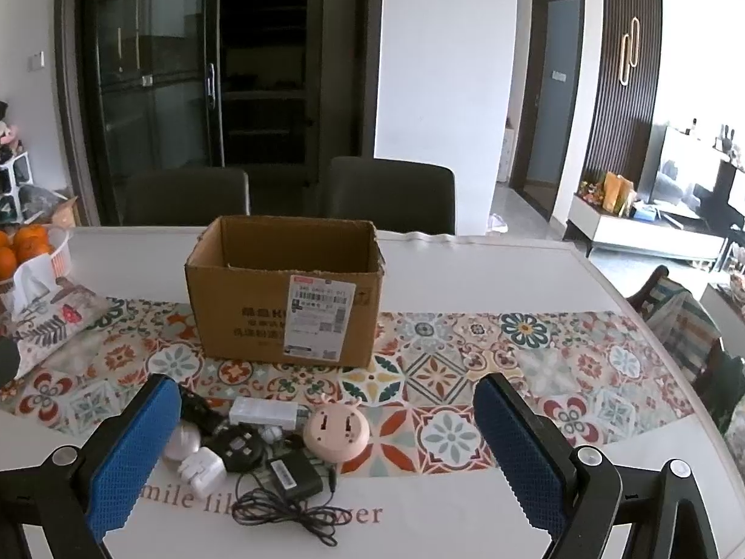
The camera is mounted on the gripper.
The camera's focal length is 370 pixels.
Operator: Which side edge of the image, right or left, would the white plug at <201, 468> reach if pushed sideways along the longest route out?
[1] left [2] right
Robot: 2
Operator: Should a claim that the round pink gadget takes up less space than the cardboard box at <278, 290> be corrected?
[1] no [2] yes
Robot: 1
Operator: In image pixels, stepping by dx = x of the round pink gadget minus x of the white plug moves you which way, left or right?
[1] left [2] right
Robot: 2
